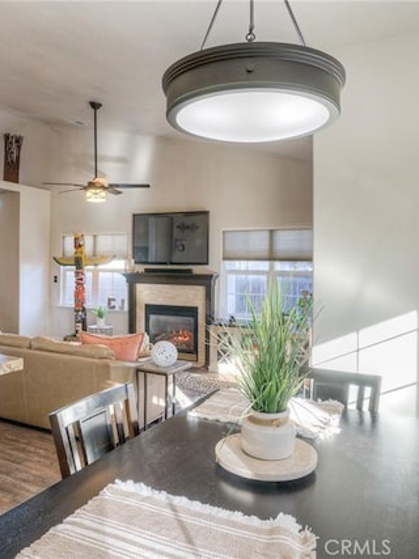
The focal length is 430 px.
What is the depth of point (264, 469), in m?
1.363
